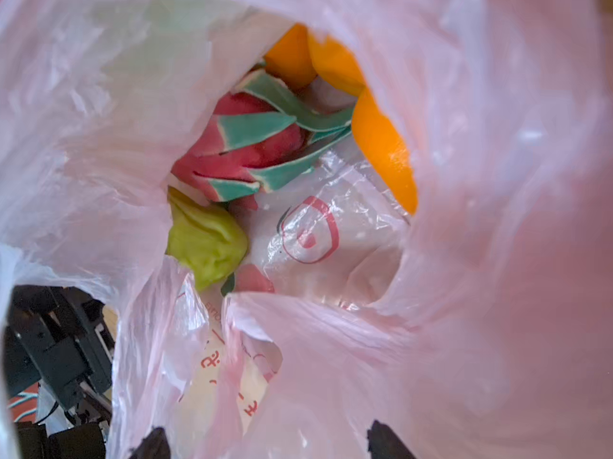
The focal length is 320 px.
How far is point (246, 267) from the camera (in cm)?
27.4
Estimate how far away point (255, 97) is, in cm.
19.4
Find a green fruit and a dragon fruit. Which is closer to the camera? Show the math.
Green fruit: at (208, 242), depth ≈ 24.2 cm
Dragon fruit: at (244, 145), depth ≈ 20.1 cm
Compare the depths: 20.1 < 24.2
Closer to the camera: dragon fruit
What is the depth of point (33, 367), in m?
0.197
